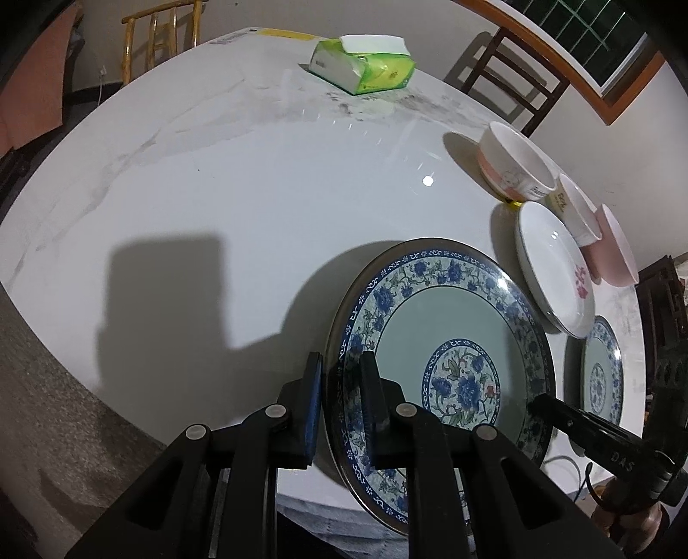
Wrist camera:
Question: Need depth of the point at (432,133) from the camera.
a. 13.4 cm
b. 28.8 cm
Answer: b

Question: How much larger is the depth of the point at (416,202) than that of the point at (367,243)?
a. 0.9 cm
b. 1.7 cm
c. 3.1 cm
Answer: c

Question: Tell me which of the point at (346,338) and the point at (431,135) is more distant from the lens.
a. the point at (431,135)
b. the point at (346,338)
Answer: a

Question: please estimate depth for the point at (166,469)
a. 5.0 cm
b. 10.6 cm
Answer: a

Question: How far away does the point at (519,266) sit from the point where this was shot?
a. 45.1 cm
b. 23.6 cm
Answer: b

